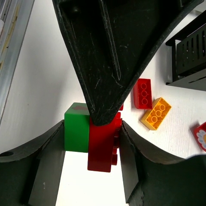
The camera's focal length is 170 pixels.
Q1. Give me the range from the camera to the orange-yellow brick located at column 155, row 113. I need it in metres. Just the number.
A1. 0.34

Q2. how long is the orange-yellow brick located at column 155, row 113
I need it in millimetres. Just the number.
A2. 68

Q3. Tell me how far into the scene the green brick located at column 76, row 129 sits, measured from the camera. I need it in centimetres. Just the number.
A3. 13

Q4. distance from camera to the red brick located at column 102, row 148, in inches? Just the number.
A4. 5

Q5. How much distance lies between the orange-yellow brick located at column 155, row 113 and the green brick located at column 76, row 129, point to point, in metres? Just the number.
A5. 0.25

